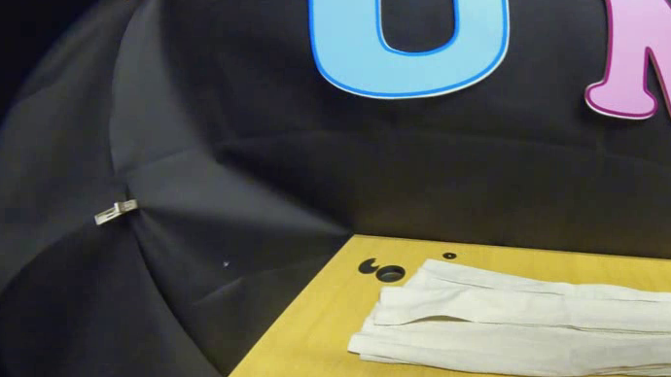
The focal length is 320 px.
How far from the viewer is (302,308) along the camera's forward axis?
48.5cm

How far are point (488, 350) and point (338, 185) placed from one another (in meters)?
0.42

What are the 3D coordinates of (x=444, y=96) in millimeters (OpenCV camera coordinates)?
(144, -156, 414)

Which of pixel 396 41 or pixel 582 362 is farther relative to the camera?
pixel 396 41

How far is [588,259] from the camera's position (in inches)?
16.94

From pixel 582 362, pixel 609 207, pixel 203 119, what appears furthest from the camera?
pixel 203 119

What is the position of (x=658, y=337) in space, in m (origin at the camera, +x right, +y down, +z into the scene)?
(0.424, 0.212, 0.196)

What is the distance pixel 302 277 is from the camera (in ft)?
2.46

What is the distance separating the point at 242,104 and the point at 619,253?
80.5 centimetres

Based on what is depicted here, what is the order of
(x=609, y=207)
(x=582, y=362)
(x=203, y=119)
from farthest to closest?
(x=203, y=119) → (x=609, y=207) → (x=582, y=362)

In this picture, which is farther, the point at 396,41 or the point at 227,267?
the point at 227,267

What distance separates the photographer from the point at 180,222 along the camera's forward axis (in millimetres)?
674

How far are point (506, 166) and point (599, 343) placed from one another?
335 mm

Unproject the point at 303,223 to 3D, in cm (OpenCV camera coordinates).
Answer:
(-7.3, 8.8, 70.6)

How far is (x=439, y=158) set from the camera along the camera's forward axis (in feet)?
1.58

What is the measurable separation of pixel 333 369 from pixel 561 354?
0.30m

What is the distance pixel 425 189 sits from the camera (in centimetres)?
53.1

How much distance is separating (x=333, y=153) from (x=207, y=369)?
66.8cm

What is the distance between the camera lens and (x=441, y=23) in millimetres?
364

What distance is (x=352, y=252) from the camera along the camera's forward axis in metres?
0.65

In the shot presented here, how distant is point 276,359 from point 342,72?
47.9 cm

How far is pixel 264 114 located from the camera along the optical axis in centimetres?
57.2

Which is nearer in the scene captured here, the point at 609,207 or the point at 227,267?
the point at 609,207
